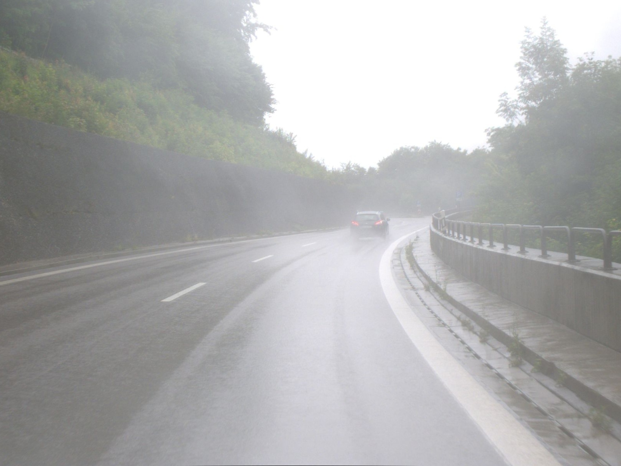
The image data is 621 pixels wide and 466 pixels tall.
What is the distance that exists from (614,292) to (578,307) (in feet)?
6.43

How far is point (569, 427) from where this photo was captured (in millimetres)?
9525

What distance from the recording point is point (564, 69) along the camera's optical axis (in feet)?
166

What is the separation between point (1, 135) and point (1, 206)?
11.3 ft

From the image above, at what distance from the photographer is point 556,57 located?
178 feet

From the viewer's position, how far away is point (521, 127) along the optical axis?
53.0 metres

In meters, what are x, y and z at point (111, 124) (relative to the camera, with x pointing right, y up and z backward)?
(-8.49, 4.59, -56.45)

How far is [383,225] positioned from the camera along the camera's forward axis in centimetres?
6537

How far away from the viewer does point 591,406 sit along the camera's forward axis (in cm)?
1044

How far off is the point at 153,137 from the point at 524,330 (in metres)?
50.5

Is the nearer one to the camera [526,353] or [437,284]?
[526,353]

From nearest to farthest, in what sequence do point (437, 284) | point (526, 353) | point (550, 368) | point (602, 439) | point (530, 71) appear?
point (602, 439)
point (550, 368)
point (526, 353)
point (437, 284)
point (530, 71)

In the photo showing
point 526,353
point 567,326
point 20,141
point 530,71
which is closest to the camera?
point 526,353

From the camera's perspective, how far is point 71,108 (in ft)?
156

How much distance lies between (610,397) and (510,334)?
6.17 meters

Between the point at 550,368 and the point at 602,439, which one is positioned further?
the point at 550,368

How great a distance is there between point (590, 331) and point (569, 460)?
6108 millimetres

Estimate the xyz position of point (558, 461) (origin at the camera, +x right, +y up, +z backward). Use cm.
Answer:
(153, -140, -825)

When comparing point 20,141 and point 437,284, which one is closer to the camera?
point 437,284

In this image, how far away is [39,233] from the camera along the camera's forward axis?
36.5 meters

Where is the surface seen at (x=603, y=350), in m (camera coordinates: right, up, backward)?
(2.84, -1.14, -12.93)

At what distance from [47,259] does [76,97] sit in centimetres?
2596

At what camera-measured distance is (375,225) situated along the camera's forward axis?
65363 millimetres
